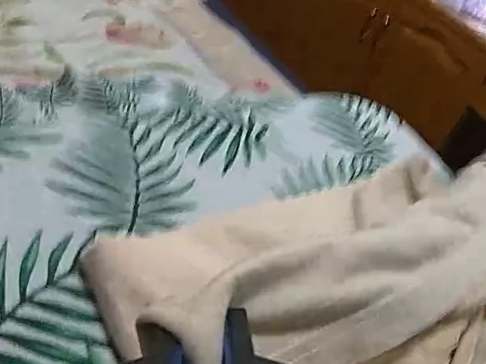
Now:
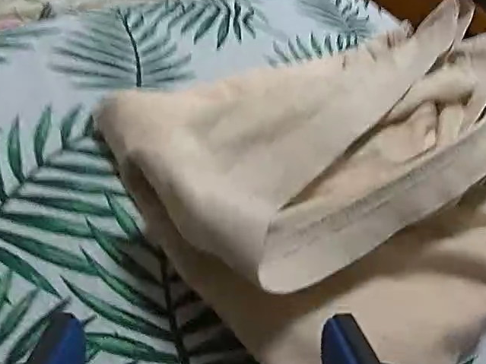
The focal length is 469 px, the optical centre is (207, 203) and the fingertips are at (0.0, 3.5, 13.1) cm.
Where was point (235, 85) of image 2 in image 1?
[234, 230]
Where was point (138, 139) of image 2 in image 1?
[121, 293]
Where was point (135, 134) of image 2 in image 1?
[119, 286]
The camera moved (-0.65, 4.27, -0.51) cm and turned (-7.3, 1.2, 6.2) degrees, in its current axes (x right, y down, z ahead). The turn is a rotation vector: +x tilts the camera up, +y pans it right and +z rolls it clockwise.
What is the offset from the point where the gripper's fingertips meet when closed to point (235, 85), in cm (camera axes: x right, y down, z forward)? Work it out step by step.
Match in image 1: (234, 230)
Lens distortion: small
Without the rotation = (234, 230) rotated by (7.3, -1.2, -6.2) degrees = (224, 168)
Parallax in y = 168 - 85 = 83 px
Pixels from centre = 168 - 203 = -35 px
Depth = (focal length * move down - pixels from centre * move ahead) / parallax = (469 * 4.27 - (-35) * (-0.51)) / 83 = (2002.63 - 17.85) / 83 = 1984.78 / 83 = 23.9 cm
Right of the camera ~ 1.5 cm
Down from the camera ~ -6.2 cm
From the fingertips = (right, down, depth) - fingertips = (1.5, -6.2, 23.9) - (0.0, 3.5, 13.1) = (1.5, -9.7, 10.8) cm
Between the fingers? no
